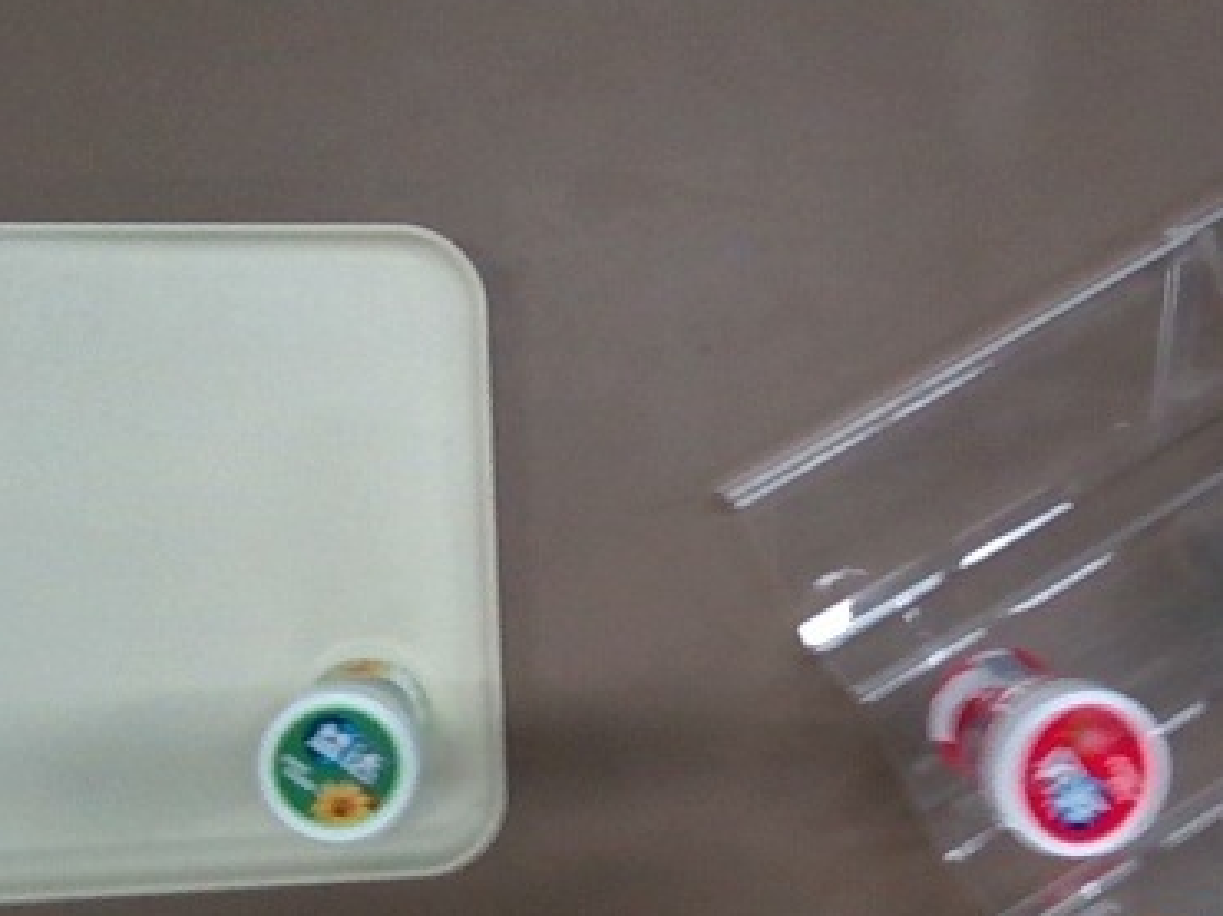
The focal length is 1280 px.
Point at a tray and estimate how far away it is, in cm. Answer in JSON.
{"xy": [51, 497], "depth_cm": 49.9}
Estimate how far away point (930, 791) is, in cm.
56.7
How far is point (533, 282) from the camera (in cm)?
52.3
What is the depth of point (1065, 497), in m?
0.564
